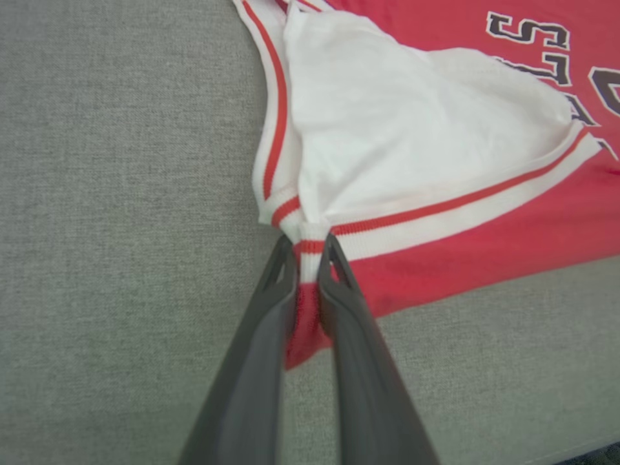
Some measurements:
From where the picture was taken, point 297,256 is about 9.5 centimetres away.
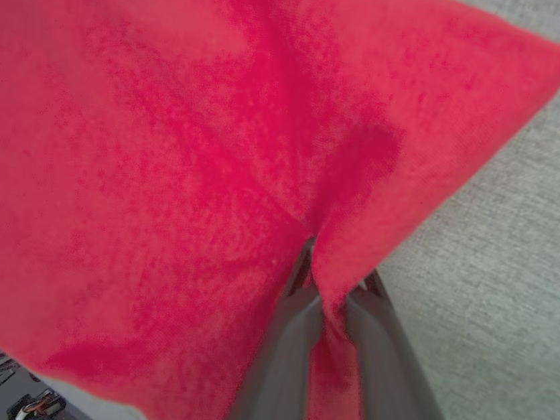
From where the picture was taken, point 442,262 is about 9.5 centimetres away.
